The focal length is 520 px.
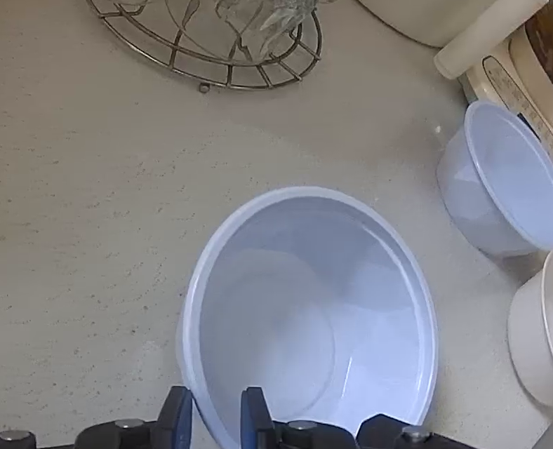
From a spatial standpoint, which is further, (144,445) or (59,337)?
(59,337)

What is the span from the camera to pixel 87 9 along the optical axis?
0.918ft

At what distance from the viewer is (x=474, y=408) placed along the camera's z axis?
0.954 feet

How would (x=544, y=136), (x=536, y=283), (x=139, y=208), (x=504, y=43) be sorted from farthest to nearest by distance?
1. (x=504, y=43)
2. (x=544, y=136)
3. (x=536, y=283)
4. (x=139, y=208)

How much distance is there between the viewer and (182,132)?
0.894 feet

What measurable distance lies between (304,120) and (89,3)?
5.81 inches

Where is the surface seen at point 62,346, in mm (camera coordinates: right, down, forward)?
(-86, 48, 195)

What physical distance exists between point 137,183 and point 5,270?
77 mm

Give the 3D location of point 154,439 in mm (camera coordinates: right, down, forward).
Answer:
(-25, 45, 102)

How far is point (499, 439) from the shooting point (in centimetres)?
29.2

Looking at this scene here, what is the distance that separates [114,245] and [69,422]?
81 millimetres

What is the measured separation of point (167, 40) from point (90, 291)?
6.24 inches

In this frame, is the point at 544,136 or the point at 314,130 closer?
the point at 314,130

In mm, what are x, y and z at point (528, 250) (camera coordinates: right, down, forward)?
(172, 14, 329)

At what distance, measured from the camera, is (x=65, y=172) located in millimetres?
230

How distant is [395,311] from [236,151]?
0.122m

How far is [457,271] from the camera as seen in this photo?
33.3 cm

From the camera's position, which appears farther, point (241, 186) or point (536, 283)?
point (536, 283)

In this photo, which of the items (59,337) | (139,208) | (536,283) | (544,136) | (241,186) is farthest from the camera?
(544,136)

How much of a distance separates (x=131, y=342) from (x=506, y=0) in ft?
1.112

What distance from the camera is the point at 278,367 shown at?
0.695 ft

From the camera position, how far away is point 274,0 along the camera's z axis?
243mm

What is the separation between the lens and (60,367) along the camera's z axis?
0.626 feet
